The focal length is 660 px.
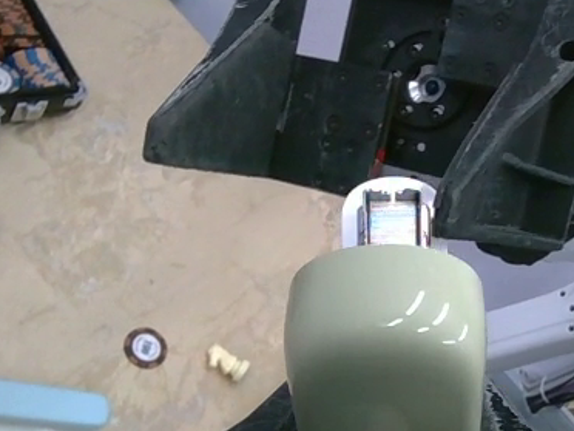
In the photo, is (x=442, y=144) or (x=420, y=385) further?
(x=442, y=144)

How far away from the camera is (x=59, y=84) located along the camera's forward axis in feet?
2.298

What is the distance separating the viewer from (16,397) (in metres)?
0.523

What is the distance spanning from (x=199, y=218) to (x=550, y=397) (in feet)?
1.833

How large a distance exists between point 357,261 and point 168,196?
68.3 cm

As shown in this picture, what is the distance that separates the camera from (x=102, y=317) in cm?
64.8

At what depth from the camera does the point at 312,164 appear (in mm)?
262

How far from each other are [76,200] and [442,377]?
25.63 inches

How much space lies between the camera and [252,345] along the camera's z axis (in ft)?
2.363

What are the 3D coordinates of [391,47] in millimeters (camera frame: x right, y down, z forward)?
(42, -67, 266)

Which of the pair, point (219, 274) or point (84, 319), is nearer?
point (84, 319)

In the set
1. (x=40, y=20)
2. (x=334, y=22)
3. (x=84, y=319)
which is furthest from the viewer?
(x=334, y=22)

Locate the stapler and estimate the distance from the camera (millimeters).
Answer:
(389, 416), 88 millimeters

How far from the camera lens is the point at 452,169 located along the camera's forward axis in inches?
6.52

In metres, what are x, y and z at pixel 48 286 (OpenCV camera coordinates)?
(-0.204, 0.064, 0.636)

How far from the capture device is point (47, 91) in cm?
68.9

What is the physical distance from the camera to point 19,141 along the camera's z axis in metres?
0.694

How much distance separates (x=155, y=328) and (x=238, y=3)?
1.552 ft
